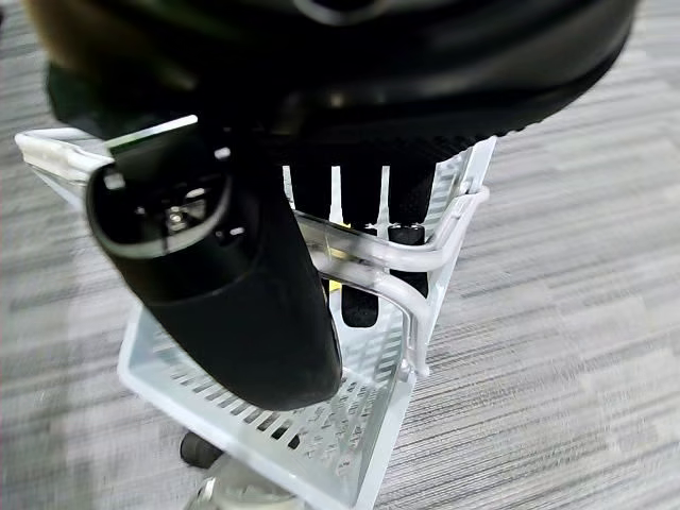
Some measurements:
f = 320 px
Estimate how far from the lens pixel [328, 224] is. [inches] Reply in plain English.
Looking through the camera, pixel [328, 224] is about 4.2 in away.
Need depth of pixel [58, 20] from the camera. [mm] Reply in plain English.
Seen from the camera, pixel [58, 20] lies at a depth of 42 mm.
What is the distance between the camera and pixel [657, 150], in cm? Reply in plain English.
Pixel [657, 150] lies at roughly 77.2 cm from the camera.
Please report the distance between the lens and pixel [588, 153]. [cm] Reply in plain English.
Relative to the camera, pixel [588, 153] sits at a depth of 76.5 cm.
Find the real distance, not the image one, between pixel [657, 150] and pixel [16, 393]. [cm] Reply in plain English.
The direct distance between pixel [657, 150] and pixel [16, 393] works out to 148.3 cm.
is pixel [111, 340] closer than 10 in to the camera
nope
